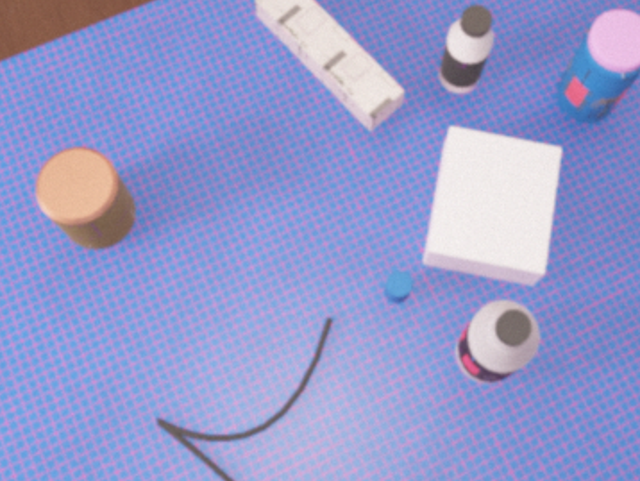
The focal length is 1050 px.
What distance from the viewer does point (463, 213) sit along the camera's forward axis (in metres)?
1.011

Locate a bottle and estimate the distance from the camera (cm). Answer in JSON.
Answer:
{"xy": [467, 50], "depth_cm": 100.4}

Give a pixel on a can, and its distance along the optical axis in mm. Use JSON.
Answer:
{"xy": [86, 197], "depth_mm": 964}

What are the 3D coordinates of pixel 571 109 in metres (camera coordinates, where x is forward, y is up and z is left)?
(1.076, 0.136, -0.263)

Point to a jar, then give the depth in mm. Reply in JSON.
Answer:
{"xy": [605, 65], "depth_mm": 958}

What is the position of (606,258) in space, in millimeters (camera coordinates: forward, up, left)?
(1061, -18, -293)

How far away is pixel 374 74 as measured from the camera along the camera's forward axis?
1067 millimetres

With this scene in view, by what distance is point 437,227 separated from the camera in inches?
39.68

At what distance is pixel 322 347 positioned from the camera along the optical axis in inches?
40.81

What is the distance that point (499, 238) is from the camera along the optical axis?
1005 millimetres

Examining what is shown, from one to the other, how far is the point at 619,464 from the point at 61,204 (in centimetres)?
57.8

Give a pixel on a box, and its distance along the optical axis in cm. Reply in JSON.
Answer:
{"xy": [494, 206], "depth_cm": 101.3}

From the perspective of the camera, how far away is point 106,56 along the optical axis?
1115 millimetres

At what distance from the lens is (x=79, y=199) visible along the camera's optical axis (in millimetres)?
964

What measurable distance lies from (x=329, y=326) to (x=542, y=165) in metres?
0.263

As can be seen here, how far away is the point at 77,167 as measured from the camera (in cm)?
97.1
